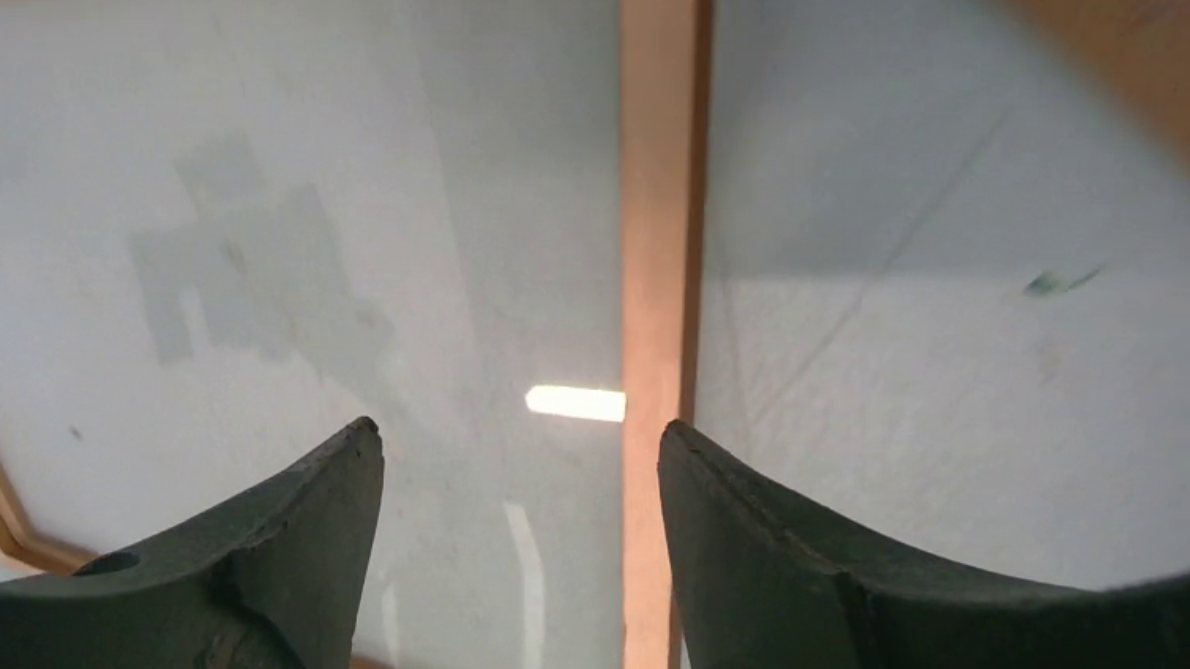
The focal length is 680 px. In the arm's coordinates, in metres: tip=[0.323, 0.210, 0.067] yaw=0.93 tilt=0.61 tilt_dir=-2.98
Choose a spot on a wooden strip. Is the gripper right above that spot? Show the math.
Wooden strip: pixel (662, 166)
Going straight down, the gripper lands at: (607, 333)
Offset right in the picture ≈ 0.015 m
Offset up in the picture ≈ 0.051 m
Picture right, in the arm's axes = (cos(yaw), sin(yaw)) = (cos(0.93), sin(0.93)) = (0.598, 0.802)
Picture up, in the arm's axes = (-sin(yaw), cos(yaw)) = (-0.802, 0.598)
Move = offset right * picture right + offset up * picture up = 0.015 * (0.598, 0.802) + 0.051 * (-0.802, 0.598) = (-0.032, 0.043) m
Target = tip + move = (0.323, 0.210) + (-0.032, 0.043) = (0.291, 0.253) m
Distance to move = sqrt((-0.032)^2 + 0.043^2) = 0.054 m
Lined up (within 0.02 m)? 0.054 >= 0.02, so no
